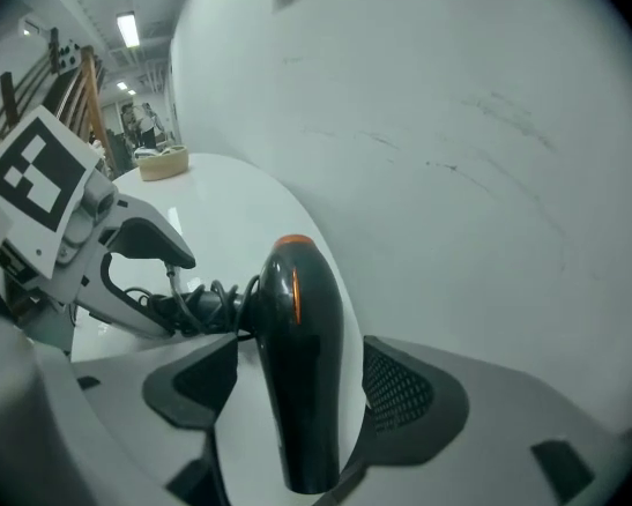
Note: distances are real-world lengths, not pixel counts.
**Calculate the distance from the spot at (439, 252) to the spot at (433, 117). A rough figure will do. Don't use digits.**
Twenty centimetres

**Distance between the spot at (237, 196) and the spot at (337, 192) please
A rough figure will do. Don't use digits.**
Twenty-six centimetres

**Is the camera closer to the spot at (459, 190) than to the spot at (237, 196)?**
Yes

